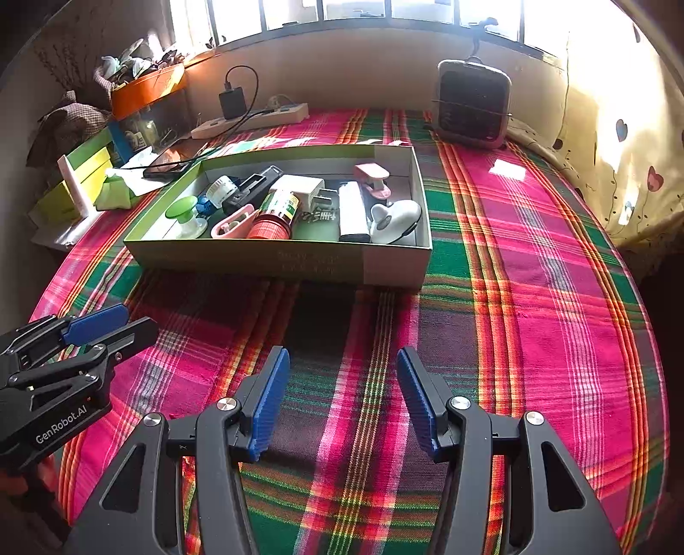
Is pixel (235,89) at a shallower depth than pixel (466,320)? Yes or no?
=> No.
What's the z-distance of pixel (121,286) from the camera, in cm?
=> 18.8 centimeters.
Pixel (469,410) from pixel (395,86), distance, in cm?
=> 58.8 centimeters.
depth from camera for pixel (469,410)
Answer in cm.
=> 6.8 centimeters.
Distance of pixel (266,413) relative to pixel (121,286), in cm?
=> 22.0 centimeters.
